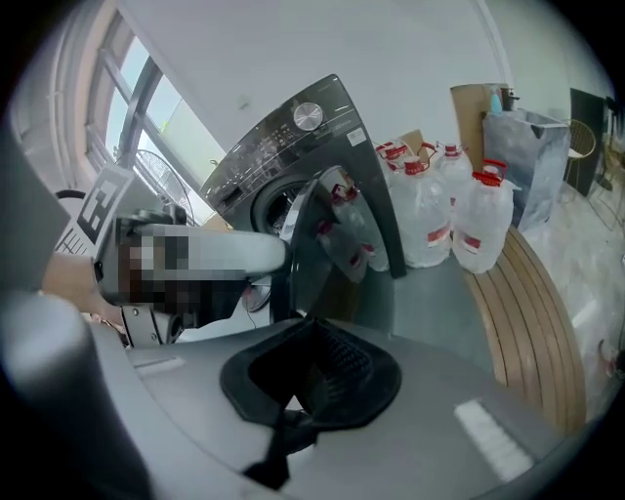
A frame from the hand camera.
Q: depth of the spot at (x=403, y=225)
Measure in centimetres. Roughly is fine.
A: 54 centimetres
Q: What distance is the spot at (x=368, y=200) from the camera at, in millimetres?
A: 416 millimetres
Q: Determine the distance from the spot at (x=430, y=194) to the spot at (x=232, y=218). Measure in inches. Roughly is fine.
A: 29 inches
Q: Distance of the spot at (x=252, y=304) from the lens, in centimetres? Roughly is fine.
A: 118 centimetres
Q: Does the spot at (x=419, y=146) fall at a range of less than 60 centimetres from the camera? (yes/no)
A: no
